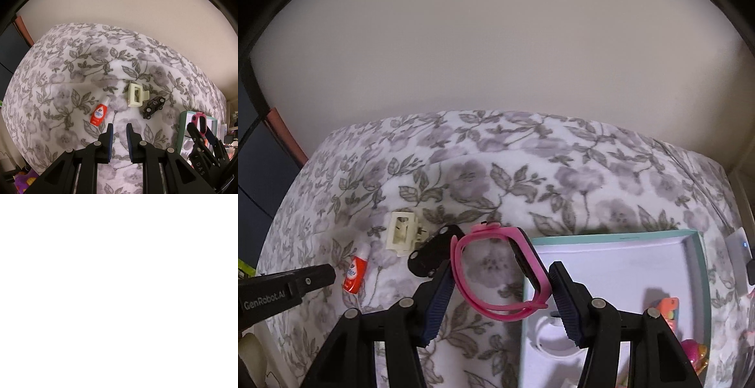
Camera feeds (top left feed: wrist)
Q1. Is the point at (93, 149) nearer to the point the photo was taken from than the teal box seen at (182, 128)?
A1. yes

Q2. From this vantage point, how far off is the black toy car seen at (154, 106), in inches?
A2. 7.8 inches

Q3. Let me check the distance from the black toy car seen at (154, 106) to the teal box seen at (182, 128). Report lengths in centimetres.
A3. 10.9 centimetres

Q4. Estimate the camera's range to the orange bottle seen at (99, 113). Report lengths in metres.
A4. 0.196 metres

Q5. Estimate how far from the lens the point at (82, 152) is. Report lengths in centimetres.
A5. 6.5 centimetres

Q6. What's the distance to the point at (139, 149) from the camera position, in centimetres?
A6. 7.2 centimetres

